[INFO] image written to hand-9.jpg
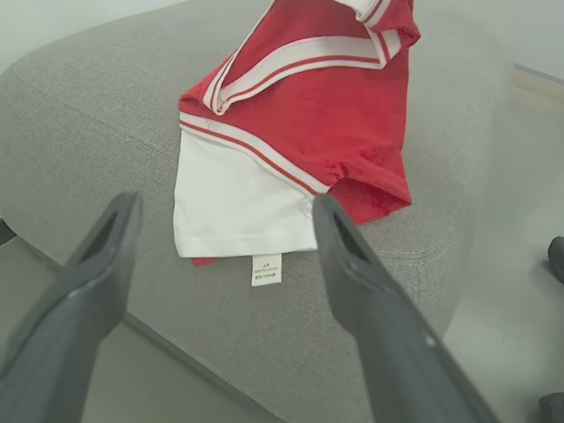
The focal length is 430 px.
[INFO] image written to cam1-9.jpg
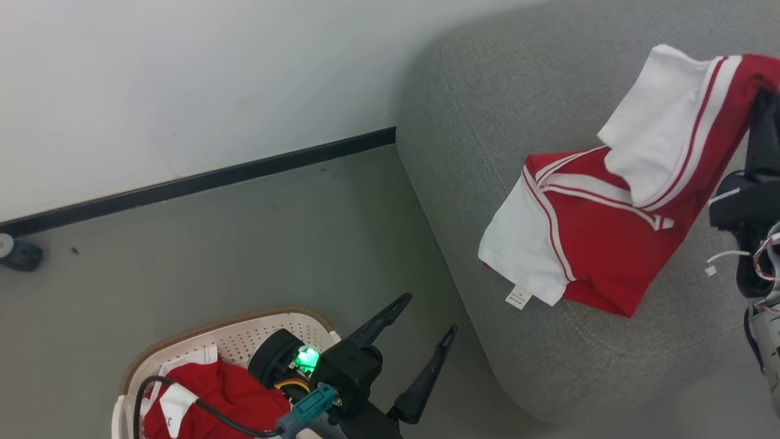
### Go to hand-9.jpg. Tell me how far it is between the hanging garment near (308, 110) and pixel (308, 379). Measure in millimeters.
247 mm

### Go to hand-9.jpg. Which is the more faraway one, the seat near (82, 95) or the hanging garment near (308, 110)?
the seat

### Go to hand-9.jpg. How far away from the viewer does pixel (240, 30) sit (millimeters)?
574 mm

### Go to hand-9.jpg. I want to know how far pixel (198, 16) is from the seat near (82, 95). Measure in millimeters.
256 mm

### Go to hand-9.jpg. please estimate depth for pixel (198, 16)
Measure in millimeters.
594 mm

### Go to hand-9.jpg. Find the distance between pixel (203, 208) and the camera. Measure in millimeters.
353 mm

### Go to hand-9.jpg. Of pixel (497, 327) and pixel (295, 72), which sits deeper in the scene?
pixel (497, 327)

